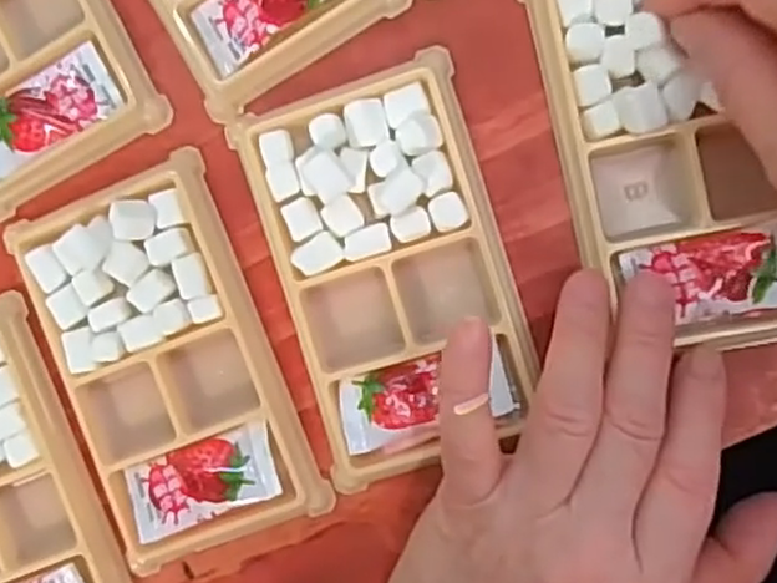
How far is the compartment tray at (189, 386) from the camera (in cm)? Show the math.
Endpoints: (104, 188), (239, 537)
Physical size ~ 13.5 cm
Size in the image = sqrt((239 - 104)**2 + (537 - 188)**2) = 374 px
Focal length ~ 860 px
Depth = focal length * physical size / size in the image = 860 * 13.5 / 374 = 31.0 cm
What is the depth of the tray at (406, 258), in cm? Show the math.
Endpoints: (326, 91), (437, 455)
Physical size ~ 13.1 cm
Size in the image = sqrt((437 - 326)**2 + (455 - 91)**2) = 381 px
Depth = focal length * physical size / size in the image = 860 * 13.1 / 381 = 29.6 cm
